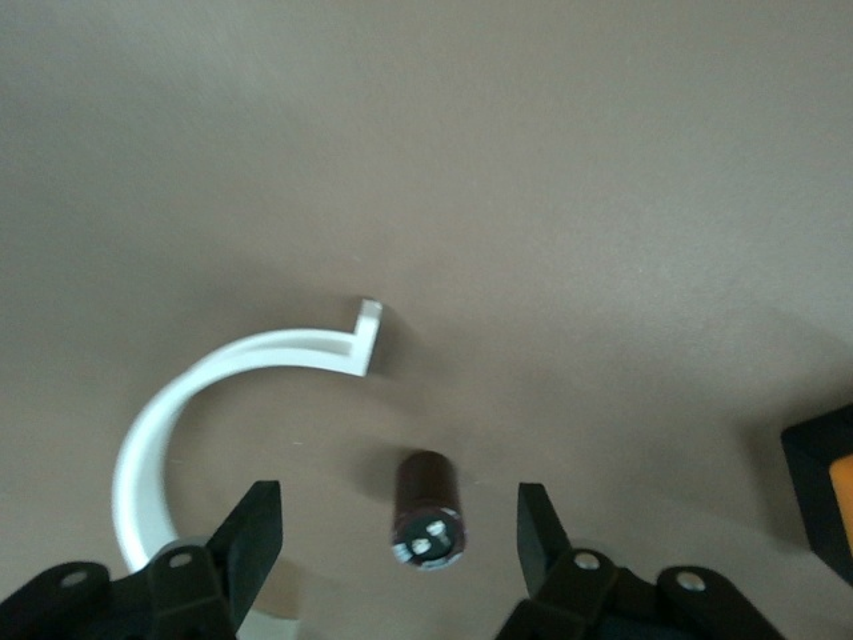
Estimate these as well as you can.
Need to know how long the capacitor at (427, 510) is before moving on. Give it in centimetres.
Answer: 5.3
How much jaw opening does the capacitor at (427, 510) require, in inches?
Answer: 1.1
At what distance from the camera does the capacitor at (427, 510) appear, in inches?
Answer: 7.9
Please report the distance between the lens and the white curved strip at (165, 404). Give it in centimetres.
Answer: 21.1
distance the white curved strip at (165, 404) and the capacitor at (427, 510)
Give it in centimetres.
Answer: 11.5
